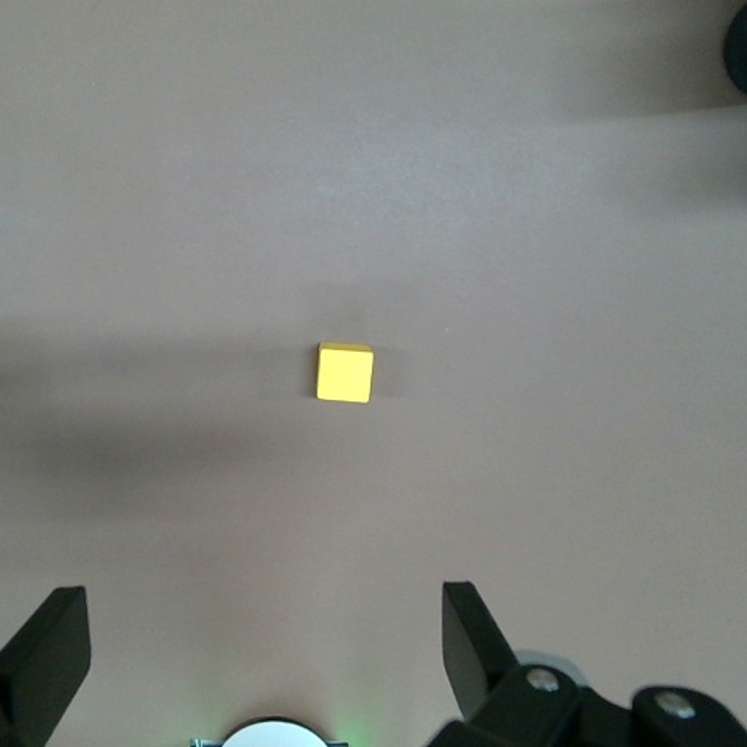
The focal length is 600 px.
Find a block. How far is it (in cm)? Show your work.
Pixel: (346, 375)
Edges: (342, 402), (346, 345)
Size in pixels = √((346 − 342)² + (402 − 345)²) = 57 px
Physical size ≈ 5.5 cm
Distance from the camera = focal length × physical size / size in pixels = 600 × 5.5 / 57 = 57.9 cm
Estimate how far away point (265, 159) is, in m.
0.578
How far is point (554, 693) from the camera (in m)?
0.100
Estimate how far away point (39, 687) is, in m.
0.122
